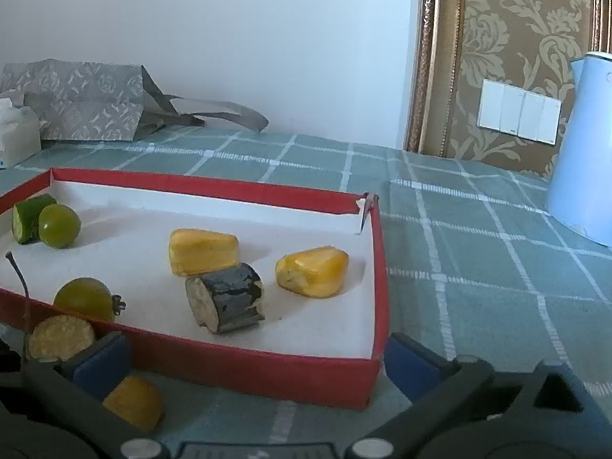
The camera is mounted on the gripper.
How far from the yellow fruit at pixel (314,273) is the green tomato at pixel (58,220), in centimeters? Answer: About 19.5 centimeters, straight-line.
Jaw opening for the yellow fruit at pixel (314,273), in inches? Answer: Around 1.2 inches across.
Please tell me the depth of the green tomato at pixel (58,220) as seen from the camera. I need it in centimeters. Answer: Maybe 27.8 centimeters.
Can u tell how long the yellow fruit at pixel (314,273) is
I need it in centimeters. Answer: About 4.6 centimeters, I think.
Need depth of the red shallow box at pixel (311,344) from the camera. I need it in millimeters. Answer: Depth: 215 millimeters.
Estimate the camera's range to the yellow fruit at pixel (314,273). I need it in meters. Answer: It's 0.243 meters away.
